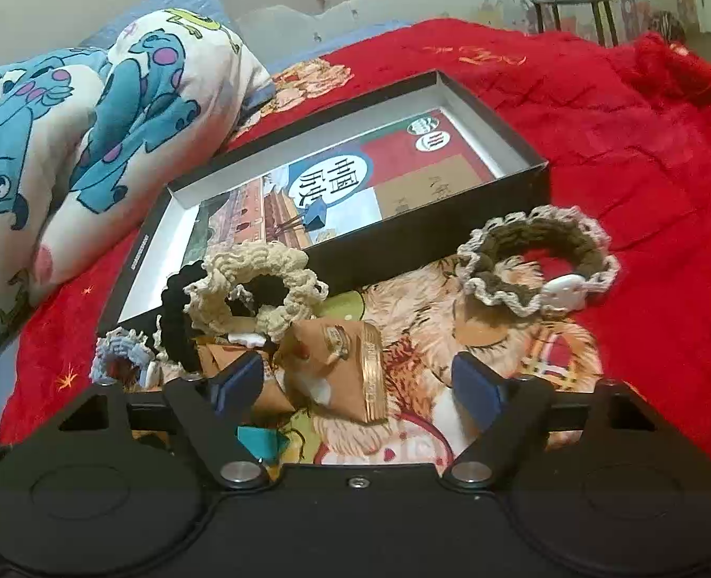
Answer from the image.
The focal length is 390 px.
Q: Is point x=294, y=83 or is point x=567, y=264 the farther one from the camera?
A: Point x=294, y=83
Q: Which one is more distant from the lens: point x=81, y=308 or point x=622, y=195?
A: Point x=81, y=308
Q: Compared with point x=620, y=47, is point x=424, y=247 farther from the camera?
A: No
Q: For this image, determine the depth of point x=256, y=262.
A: 0.197 m
